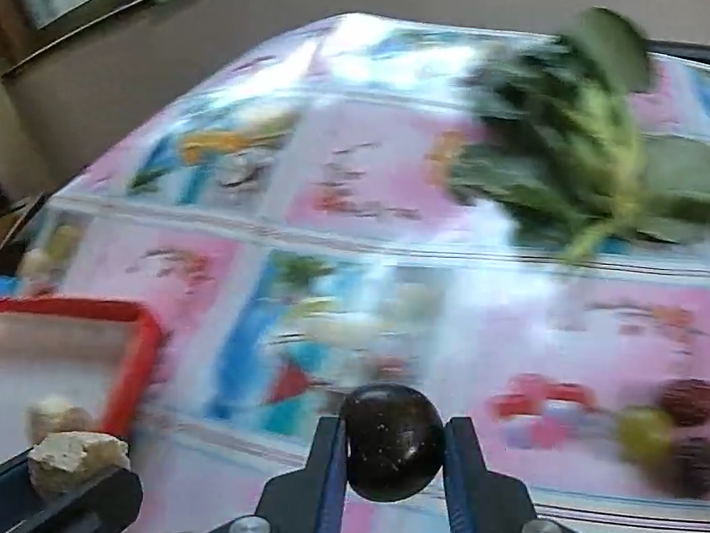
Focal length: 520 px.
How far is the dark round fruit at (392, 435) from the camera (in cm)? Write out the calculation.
Physical size ~ 2.6 cm
Endpoints: (386, 383), (401, 499)
Apparent size = sqrt((401 - 386)**2 + (499 - 383)**2) = 117 px
Distance = focal length * physical size / apparent size = 520 * 2.6 / 117 = 11.6 cm
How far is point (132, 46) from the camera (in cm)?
125.4
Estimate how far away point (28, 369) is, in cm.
28.9
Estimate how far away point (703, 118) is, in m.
0.330
